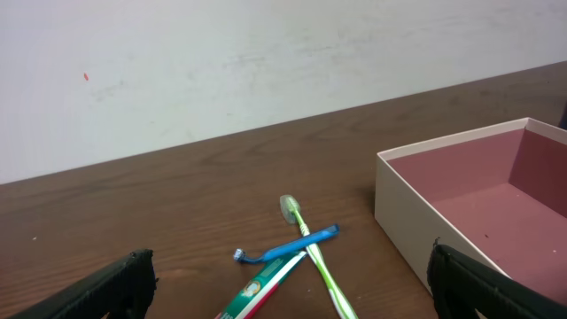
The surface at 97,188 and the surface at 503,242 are 23.5 inches apart.
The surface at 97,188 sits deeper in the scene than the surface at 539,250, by 8.8 inches.
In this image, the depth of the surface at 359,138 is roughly 21.0 inches.
